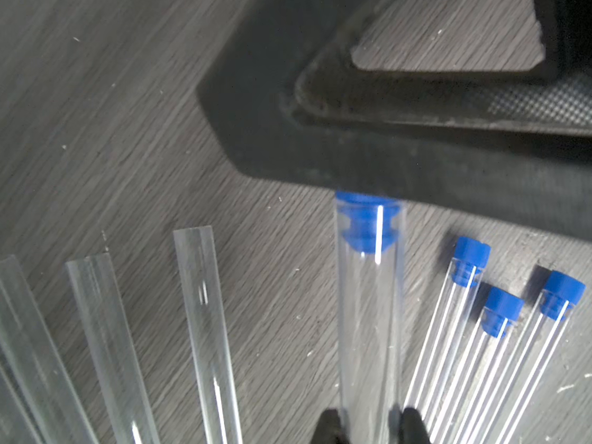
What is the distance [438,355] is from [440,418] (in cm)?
3.0

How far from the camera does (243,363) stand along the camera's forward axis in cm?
17.1

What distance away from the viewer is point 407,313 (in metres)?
0.16

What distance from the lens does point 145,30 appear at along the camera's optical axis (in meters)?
0.17

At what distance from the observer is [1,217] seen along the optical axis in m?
0.18

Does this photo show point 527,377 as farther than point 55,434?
No

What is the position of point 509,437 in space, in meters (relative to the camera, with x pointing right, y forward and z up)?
(0.108, 0.160, -0.102)

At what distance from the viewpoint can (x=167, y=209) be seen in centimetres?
17.4

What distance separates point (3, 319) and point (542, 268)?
0.25 metres

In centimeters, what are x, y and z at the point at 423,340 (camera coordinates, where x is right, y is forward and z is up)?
(6.3, 16.3, -5.4)

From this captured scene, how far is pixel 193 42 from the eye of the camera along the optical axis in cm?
17.1

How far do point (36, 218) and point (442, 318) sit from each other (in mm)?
190

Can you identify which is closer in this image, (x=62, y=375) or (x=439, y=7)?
(x=439, y=7)

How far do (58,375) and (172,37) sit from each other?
0.15 metres

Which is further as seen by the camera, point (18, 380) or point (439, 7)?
point (18, 380)

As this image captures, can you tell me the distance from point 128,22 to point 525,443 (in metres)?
0.27

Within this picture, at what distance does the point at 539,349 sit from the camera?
0.518 ft

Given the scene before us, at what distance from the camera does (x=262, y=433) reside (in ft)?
0.56

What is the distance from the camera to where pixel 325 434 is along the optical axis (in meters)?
0.07

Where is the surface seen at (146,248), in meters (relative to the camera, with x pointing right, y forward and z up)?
(-0.066, 0.175, -0.012)

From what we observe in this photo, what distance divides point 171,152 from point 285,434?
0.13 metres
